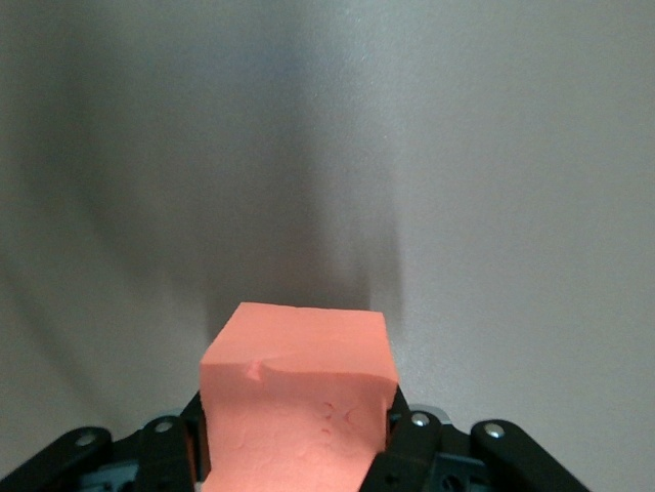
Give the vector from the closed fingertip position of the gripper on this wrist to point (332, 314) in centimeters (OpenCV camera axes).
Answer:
(1.2, -3.1, 0.8)

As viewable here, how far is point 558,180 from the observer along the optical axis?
0.179 metres

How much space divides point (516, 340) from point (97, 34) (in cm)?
23.3

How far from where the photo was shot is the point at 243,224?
178 millimetres

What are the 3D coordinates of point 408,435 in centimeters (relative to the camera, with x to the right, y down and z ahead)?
(2.2, 5.2, 11.0)

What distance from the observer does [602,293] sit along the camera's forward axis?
0.598ft

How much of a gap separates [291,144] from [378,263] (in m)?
0.066

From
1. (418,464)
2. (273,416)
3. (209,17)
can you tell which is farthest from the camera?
(209,17)

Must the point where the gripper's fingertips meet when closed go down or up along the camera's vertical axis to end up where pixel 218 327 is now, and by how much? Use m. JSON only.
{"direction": "up", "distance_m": 0.023}

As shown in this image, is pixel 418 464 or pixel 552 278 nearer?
pixel 418 464

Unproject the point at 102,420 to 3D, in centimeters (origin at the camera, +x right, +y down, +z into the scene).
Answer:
(-10.5, 8.0, 18.2)

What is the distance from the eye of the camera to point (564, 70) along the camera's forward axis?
0.177 meters

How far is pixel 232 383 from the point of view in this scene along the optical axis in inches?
4.85

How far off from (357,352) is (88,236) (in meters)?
0.131

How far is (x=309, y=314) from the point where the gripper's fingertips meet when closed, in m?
0.032

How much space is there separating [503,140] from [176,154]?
0.147m

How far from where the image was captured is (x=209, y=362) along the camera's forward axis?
0.123m

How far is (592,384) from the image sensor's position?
0.183 meters

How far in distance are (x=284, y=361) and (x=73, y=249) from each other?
0.118 meters

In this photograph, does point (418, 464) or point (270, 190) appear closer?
point (418, 464)

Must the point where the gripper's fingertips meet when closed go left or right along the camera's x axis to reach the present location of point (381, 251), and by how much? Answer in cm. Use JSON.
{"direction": "right", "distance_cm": 3.4}

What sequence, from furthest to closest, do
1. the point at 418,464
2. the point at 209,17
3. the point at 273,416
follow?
the point at 209,17, the point at 273,416, the point at 418,464

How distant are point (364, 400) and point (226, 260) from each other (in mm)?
90

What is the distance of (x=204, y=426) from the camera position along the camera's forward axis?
0.404 ft

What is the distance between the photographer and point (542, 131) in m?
0.178

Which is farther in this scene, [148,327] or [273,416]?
[148,327]

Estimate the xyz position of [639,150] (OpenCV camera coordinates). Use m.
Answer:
(0.141, -0.044, 0.179)
